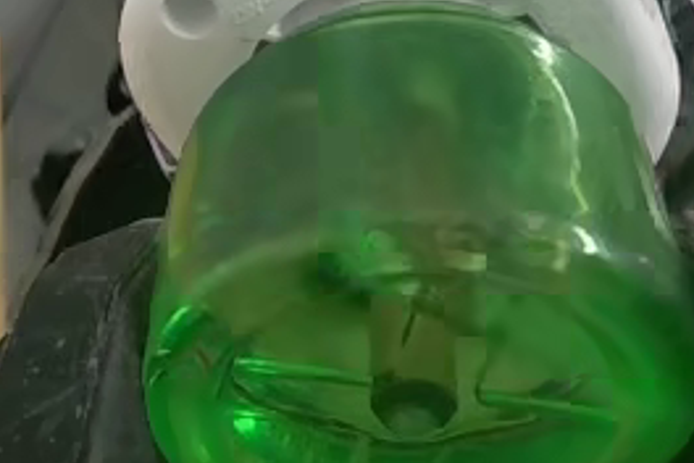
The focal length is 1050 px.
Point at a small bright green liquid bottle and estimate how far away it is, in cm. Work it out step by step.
Location: (427, 345)
Edge pixels: (161, 277), (684, 277)
Size in the image = 684 - 161 = 523 px
Actual size ≈ 3.8 cm
Distance from the camera = focal length · actual size / size in the image = 1050 · 3.8 / 523 = 7.6 cm
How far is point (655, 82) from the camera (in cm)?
10.6
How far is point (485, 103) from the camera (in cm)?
7.9
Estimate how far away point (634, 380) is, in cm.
7.5
